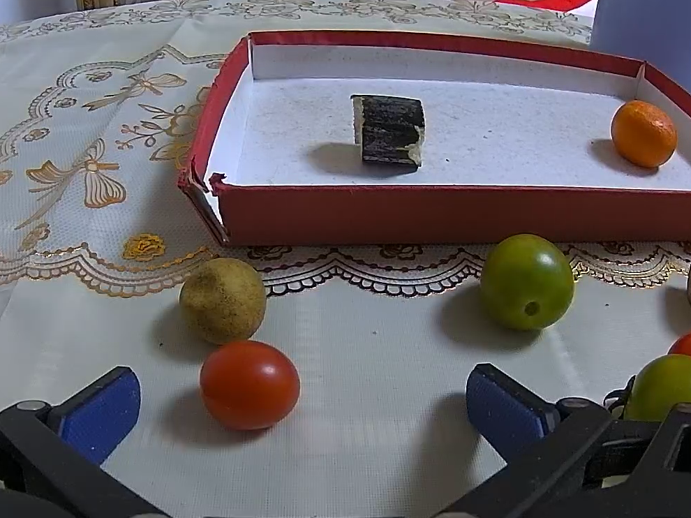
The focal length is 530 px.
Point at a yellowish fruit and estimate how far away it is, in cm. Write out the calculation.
Location: (222, 301)
Endpoints: (195, 270), (255, 331)
Apparent span = sqrt((255 - 195)^2 + (331 - 270)^2) = 86 px
Physical span ≈ 2.8 cm
Distance = focal length * physical span / apparent span = 530 * 2.8 / 86 = 17.3 cm
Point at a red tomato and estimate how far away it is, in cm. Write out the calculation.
Location: (248, 383)
Endpoints: (199, 385), (299, 385)
Apparent span = 299 - 199 = 100 px
Physical span ≈ 2.8 cm
Distance = focal length * physical span / apparent span = 530 * 2.8 / 100 = 14.8 cm
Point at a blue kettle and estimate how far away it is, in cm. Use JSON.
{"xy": [667, 12], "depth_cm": 35.3}
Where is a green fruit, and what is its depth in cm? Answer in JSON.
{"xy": [528, 283], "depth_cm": 16.4}
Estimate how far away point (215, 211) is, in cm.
19.4
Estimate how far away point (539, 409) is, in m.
0.101
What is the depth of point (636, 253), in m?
0.210
